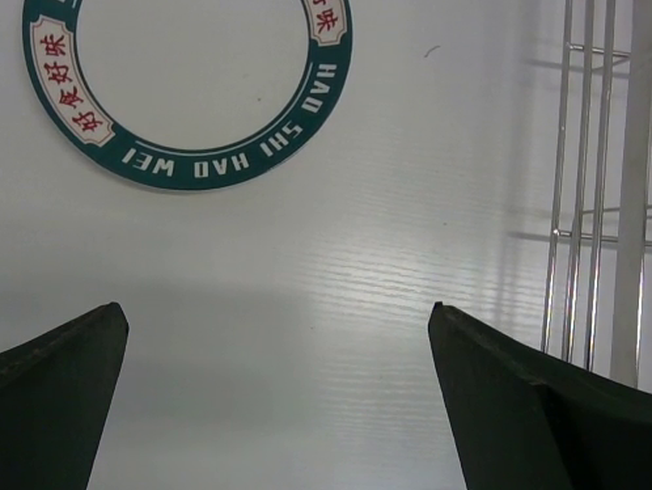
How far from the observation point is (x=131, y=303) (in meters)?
0.28

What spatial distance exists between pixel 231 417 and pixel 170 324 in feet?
0.20

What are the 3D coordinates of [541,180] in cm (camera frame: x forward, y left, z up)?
(31.9, -13.1, 3.9)

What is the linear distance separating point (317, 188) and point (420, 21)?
12.1cm

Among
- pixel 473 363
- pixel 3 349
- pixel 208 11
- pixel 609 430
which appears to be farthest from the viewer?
pixel 208 11

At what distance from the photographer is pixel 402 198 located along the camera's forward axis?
1.006 ft

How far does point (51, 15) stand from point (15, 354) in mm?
257

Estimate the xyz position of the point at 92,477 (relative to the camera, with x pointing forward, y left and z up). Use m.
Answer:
(0.272, 0.129, -0.128)

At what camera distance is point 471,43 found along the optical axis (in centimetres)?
31.9

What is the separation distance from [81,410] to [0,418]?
1.30 inches

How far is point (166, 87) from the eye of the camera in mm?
292

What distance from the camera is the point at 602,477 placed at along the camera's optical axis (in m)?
0.07

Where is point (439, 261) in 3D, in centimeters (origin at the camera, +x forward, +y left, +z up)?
(30.7, -6.7, -1.0)

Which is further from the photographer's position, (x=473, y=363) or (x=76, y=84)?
(x=76, y=84)

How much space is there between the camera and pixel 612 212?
32.5cm

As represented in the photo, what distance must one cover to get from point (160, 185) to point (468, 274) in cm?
18.7

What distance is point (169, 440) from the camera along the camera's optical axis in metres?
0.28

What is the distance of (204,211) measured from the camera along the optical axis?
0.29m

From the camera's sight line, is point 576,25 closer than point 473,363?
No

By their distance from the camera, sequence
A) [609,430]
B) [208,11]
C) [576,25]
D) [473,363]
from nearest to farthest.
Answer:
[609,430] < [473,363] < [208,11] < [576,25]

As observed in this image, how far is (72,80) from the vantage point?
0.932ft

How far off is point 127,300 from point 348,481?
0.16 meters

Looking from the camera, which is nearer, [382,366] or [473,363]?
[473,363]
